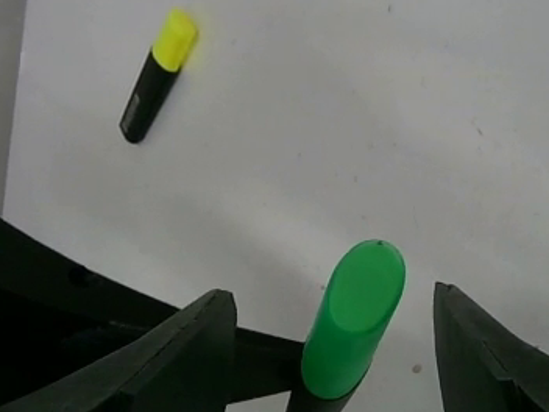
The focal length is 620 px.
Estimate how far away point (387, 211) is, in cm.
30.2
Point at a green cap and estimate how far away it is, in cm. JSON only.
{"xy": [364, 289], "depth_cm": 13.0}
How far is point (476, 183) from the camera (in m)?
0.269
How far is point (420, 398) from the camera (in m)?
0.294
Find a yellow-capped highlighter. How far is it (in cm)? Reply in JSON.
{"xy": [173, 44], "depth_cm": 39.6}
